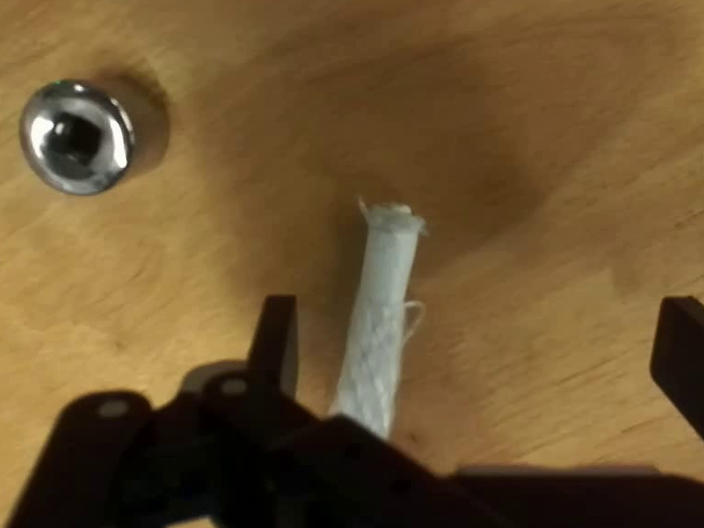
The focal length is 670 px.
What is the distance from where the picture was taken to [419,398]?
20.8cm

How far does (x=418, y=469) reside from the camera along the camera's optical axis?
8.8cm

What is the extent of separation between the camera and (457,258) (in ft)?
0.64

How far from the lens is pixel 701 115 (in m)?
0.18

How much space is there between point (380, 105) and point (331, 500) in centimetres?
12.3

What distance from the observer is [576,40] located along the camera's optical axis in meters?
0.18

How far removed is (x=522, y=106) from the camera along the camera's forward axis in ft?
0.59

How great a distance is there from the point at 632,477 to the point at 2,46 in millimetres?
185

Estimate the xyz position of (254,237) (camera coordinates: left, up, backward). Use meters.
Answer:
(0.029, 0.008, -0.196)

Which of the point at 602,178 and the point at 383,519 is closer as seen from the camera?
the point at 383,519

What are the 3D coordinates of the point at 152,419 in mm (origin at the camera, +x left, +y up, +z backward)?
(32, -25, -108)

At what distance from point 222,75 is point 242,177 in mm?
29

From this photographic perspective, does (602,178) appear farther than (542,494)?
Yes

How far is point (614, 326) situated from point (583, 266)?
0.83 inches

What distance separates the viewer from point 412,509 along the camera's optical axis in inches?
3.16

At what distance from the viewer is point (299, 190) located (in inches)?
7.53

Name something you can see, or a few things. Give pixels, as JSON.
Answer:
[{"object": "rope", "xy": [378, 324]}]
